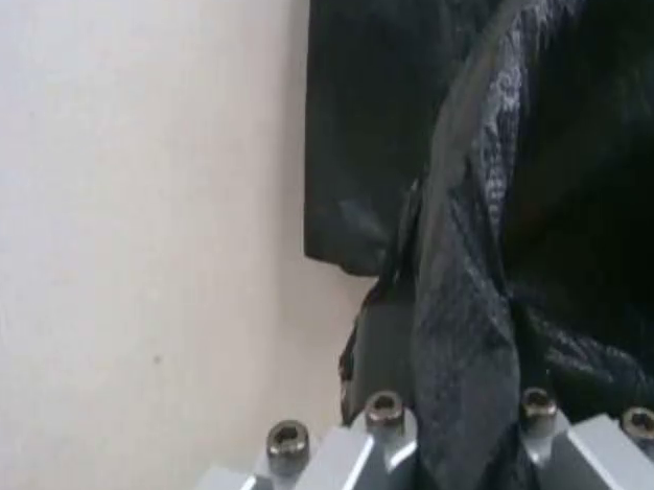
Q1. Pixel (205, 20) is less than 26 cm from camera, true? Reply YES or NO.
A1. NO.

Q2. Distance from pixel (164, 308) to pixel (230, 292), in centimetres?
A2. 5.0 cm.

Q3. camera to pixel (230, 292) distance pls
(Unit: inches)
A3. 16.5 in.

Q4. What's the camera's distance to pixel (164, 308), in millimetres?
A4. 415 mm.

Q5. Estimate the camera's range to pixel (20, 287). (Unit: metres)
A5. 0.395 m.

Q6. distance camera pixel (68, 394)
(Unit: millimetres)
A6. 422 mm.

